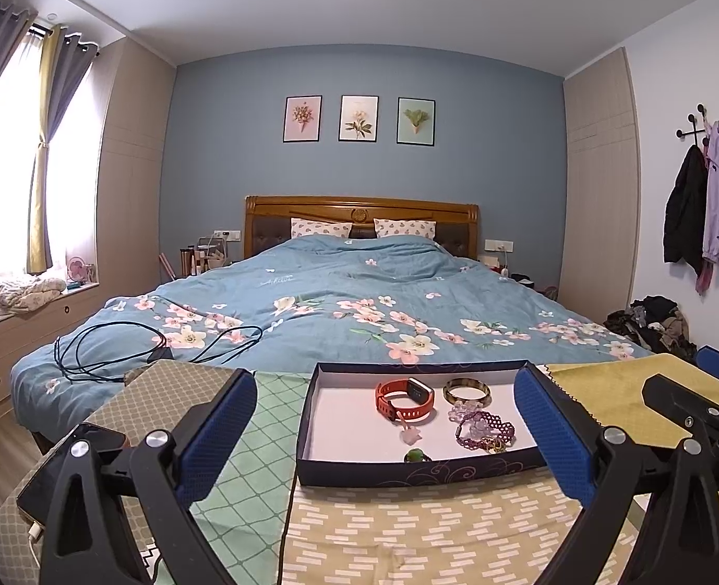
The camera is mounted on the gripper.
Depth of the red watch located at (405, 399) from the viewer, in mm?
Looks like 380 millimeters.
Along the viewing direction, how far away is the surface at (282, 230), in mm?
Approximately 2361 millimeters.
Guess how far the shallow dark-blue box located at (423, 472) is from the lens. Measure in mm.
Close to 234 millimeters.
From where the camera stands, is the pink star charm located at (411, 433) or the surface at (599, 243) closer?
The pink star charm located at (411, 433), I think.
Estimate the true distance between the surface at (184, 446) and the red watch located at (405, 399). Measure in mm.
About 342 millimeters, straight-line.
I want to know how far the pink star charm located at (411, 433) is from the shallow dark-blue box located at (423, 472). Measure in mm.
Estimated: 72 millimeters.
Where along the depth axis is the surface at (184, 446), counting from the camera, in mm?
Around 67 millimeters.
